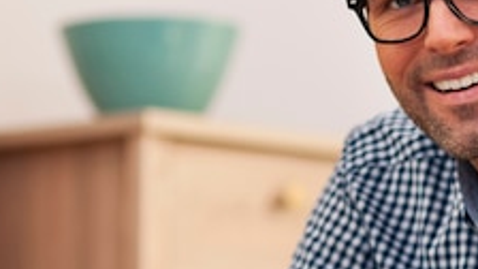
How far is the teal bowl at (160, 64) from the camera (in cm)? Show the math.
Endpoints: (62, 37), (238, 35)
Actual size ≈ 25.2 cm
Apparent size = sqrt((238 - 62)^2 + (37 - 35)^2) = 176 px
Focal length ≈ 2170 px
Depth = focal length * actual size / apparent size = 2170 * 25.2 / 176 = 310.7 cm
